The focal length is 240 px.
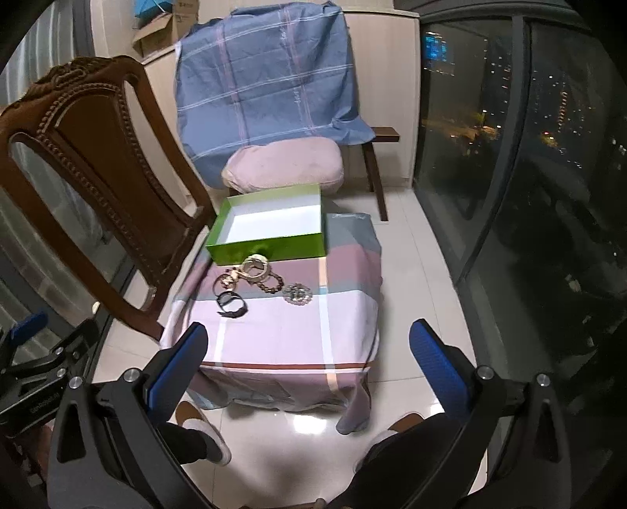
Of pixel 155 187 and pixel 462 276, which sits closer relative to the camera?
pixel 155 187

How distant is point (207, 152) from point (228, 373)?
1.06 meters

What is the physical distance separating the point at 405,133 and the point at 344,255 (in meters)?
1.04

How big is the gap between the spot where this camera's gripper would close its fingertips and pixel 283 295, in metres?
0.37

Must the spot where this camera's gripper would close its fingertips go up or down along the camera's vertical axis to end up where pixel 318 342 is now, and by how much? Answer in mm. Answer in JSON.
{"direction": "down", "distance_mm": 119}

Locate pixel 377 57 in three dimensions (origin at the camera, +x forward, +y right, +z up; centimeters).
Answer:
(86.2, 33.5, 97.3)

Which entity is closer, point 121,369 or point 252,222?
point 252,222

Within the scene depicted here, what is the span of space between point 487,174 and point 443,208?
0.41 metres

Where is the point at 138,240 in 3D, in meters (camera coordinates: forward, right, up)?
(0.389, -0.338, 0.027)

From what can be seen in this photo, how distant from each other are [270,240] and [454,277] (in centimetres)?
82.8

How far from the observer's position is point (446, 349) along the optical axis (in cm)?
7.8

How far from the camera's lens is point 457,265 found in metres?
0.90

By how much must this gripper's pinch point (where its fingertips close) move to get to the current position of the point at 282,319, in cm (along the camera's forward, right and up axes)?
(32.2, -5.4, -8.9)

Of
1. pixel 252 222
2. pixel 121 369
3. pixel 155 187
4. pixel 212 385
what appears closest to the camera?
pixel 155 187

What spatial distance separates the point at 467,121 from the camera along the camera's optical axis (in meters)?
0.68

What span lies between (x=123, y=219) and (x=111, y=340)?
98.5cm

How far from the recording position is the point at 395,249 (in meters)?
1.10

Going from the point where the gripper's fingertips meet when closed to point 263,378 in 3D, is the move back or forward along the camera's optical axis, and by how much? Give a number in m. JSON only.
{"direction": "forward", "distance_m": 0.256}

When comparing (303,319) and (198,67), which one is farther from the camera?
(198,67)

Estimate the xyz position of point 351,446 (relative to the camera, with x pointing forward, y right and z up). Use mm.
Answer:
(560, 128, -592)

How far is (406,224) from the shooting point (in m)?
1.22

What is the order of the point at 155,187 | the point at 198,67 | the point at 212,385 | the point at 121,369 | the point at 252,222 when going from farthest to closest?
the point at 198,67 > the point at 121,369 > the point at 252,222 > the point at 212,385 > the point at 155,187

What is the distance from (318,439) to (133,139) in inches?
37.03

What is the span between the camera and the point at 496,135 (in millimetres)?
520

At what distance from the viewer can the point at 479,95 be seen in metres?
0.55

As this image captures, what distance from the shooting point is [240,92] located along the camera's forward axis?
0.98m

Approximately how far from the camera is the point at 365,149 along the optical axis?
3.412 feet
